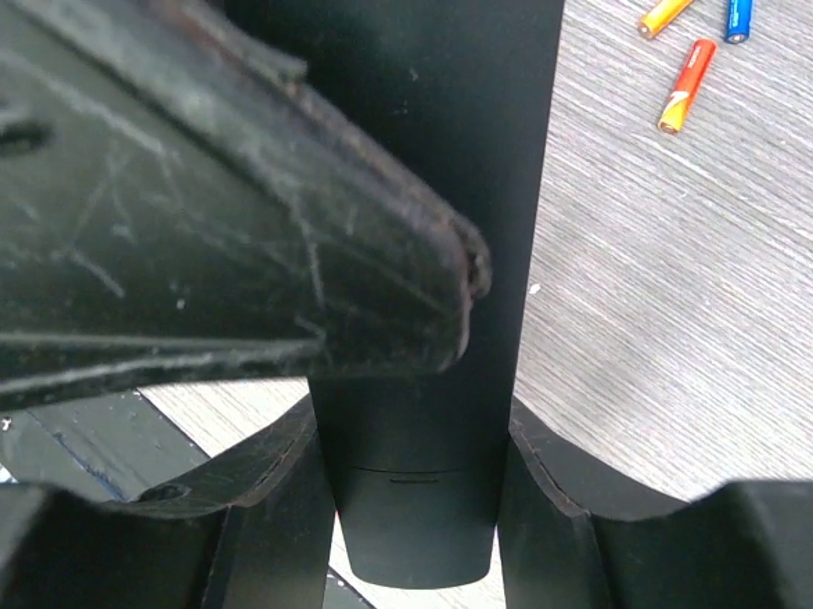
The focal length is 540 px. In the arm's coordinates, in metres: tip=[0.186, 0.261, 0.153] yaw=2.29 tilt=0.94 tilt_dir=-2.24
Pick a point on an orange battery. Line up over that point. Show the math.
Orange battery: pixel (698, 58)
Where the gripper would land: (415, 397)
Gap right in the picture ≈ 0.102 m
Gap up in the picture ≈ 0.151 m
Picture right, in the arm's axes = (cos(yaw), sin(yaw)) = (cos(2.29), sin(2.29)) = (-0.659, 0.752)
Picture up, in the arm's axes = (-sin(yaw), cos(yaw)) = (-0.752, -0.659)
Move = gap right * picture right + gap up * picture up = 0.102 * (-0.659, 0.752) + 0.151 * (-0.752, -0.659) = (-0.181, -0.023) m
New position = tip + move = (0.186, 0.261) + (-0.181, -0.023) = (0.005, 0.238) m
Length of the move = sqrt((-0.181)^2 + (-0.023)^2) = 0.182 m
Lined up already (within 0.02 m)? 0.182 >= 0.02, so no
